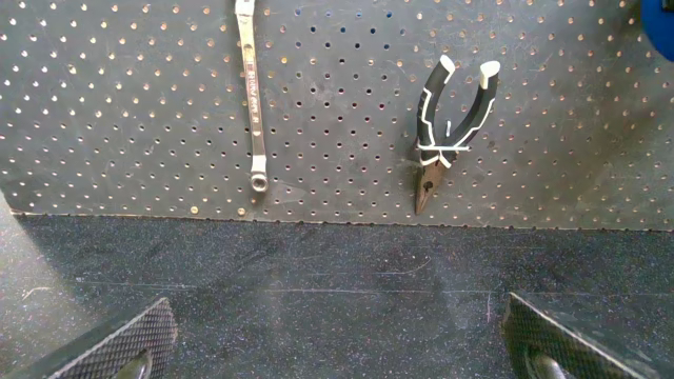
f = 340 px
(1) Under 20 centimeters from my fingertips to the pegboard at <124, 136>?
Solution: no
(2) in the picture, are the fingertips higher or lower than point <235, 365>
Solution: higher
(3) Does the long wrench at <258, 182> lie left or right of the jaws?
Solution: left
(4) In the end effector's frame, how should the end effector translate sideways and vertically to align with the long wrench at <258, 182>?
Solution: 89 millimeters left; 75 millimeters down
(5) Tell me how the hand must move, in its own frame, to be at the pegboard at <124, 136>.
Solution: 220 millimeters left; 28 millimeters down; 241 millimeters forward
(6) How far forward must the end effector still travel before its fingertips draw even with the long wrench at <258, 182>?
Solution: 241 millimeters
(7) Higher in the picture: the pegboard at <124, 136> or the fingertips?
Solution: the pegboard at <124, 136>
